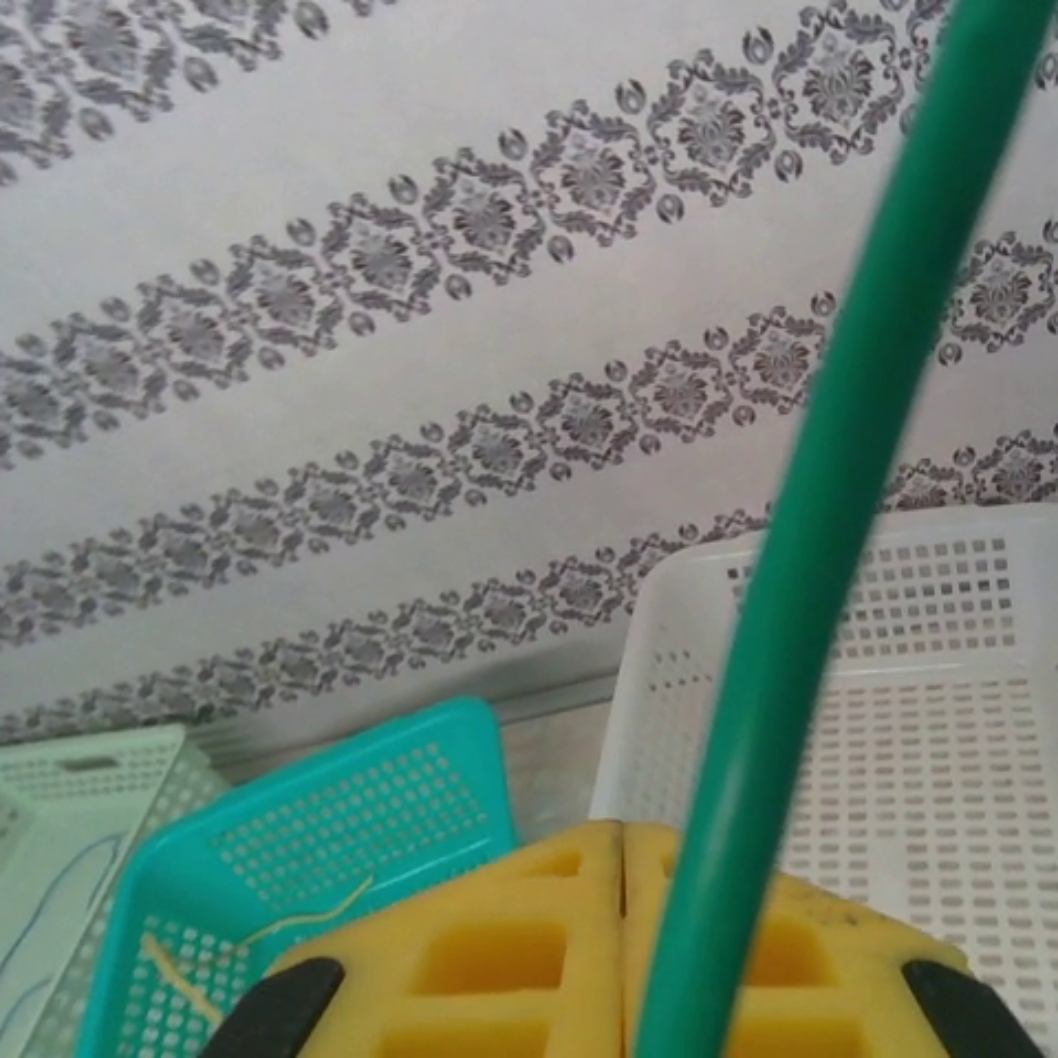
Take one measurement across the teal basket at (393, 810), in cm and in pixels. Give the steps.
Actual size ~ 26.8 cm
Edges: (89, 1002), (499, 734)
Size in the image = sqrt((499 - 89)**2 + (1002 - 734)**2) = 490 px
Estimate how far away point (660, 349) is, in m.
0.482
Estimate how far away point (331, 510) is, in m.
0.563
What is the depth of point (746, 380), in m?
0.496
